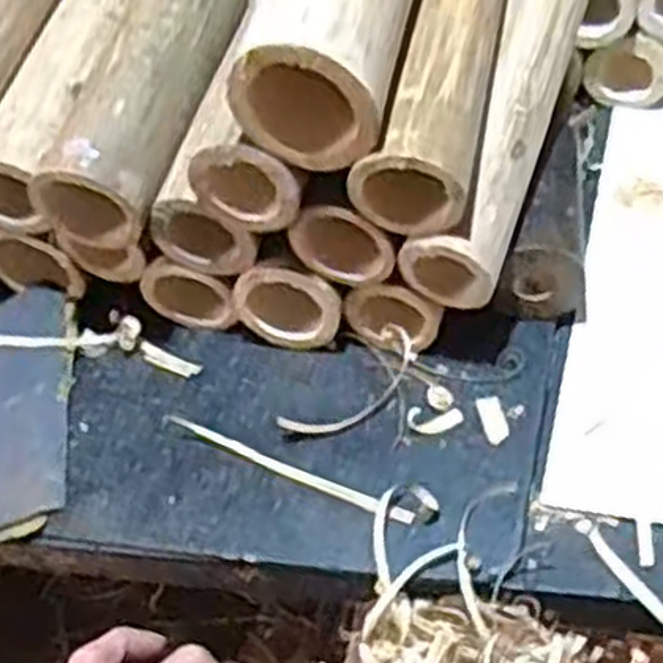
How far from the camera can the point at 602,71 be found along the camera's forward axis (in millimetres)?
606

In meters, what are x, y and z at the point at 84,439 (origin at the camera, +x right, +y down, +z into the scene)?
(-0.119, 0.054, 0.516)

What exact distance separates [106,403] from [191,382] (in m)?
0.043

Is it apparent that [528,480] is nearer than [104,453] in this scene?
Yes

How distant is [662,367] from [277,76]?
0.227 metres

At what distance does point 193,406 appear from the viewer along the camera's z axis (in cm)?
51.8

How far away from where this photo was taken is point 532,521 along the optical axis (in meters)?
0.451

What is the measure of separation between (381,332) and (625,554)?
15.8cm

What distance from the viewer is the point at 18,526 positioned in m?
0.487

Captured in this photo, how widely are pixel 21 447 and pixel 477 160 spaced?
25.4 cm

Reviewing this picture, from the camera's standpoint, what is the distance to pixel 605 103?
0.616 m

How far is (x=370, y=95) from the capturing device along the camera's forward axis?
0.401 m

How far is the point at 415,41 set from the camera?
1.486 feet

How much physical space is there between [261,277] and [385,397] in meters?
0.080

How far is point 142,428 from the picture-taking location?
1.689 feet

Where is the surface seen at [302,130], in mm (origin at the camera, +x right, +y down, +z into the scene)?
(-10, -77, 424)

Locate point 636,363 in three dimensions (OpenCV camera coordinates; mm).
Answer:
(148, 16, 500)

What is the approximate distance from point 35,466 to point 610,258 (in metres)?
0.305

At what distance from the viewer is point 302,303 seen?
0.504 metres
